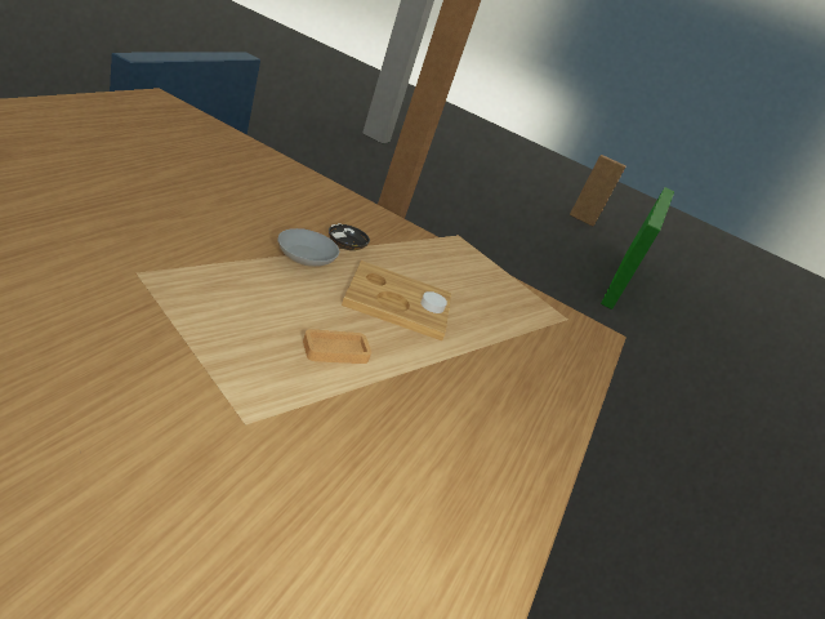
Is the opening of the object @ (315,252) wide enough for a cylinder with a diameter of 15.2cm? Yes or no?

No

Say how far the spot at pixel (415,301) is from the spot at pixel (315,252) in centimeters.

17.7cm

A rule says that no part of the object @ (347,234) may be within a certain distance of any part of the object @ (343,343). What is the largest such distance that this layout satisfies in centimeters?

22.8cm

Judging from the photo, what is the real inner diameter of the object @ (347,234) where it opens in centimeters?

6.5cm

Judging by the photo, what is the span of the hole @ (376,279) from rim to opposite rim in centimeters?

3.1cm

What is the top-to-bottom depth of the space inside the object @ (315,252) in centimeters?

1.9cm

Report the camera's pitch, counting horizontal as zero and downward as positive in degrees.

31 degrees

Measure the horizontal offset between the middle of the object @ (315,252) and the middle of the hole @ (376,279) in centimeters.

11.3cm

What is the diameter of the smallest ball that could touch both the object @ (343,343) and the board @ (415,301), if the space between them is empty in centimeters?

6.9cm

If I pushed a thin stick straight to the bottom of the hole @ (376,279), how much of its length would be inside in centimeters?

1.0cm

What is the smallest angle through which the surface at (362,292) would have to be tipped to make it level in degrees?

0 degrees

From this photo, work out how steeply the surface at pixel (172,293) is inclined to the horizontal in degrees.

0 degrees

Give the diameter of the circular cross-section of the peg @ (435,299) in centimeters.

3.7cm

